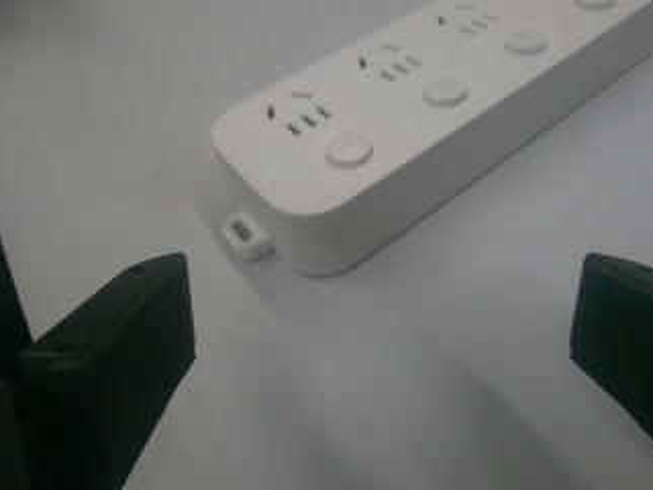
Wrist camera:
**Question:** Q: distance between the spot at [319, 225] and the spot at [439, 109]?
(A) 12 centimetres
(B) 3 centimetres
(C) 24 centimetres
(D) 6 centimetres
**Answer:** (D) 6 centimetres

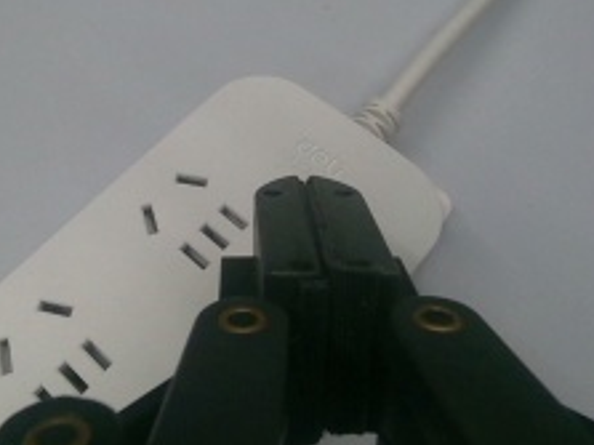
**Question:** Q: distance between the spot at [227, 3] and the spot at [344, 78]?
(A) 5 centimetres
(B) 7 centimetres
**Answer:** (A) 5 centimetres

